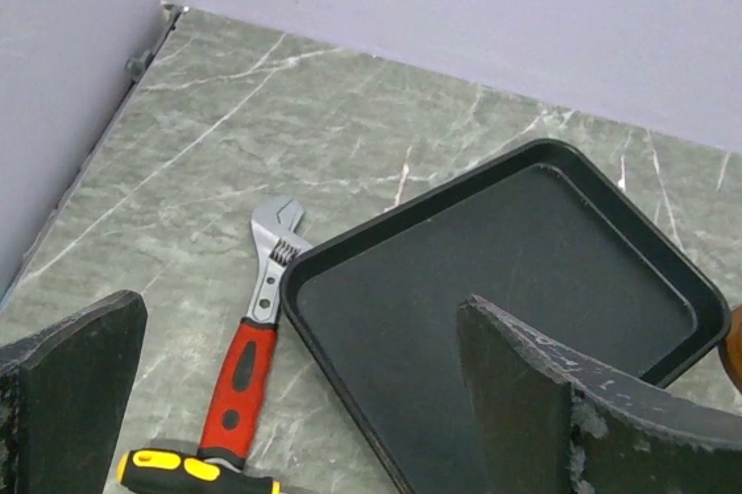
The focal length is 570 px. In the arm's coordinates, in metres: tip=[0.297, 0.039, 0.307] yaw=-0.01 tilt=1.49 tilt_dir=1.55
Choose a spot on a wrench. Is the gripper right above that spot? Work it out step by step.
Wrench: at (243, 376)
Spot straight below the gripper: (258, 492)
Offset right in the picture ≈ -0.017 m
Offset up in the picture ≈ 0.081 m
Picture right, in the arm's axes = (cos(yaw), sin(yaw)) = (cos(-0.01), sin(-0.01)) = (1.000, -0.010)
Picture up, in the arm's axes = (-sin(yaw), cos(yaw)) = (0.010, 1.000)
Move = offset right × picture right + offset up × picture up = -0.017 × (1.000, -0.010) + 0.081 × (0.010, 1.000) = (-0.016, 0.081) m
Goal = tip + move = (0.297, 0.039) + (-0.016, 0.081) = (0.281, 0.120) m
Distance to move = √((-0.016)² + 0.081²) = 0.083 m
Lined up (within 0.02 m)? 0.083 ≥ 0.02, so no
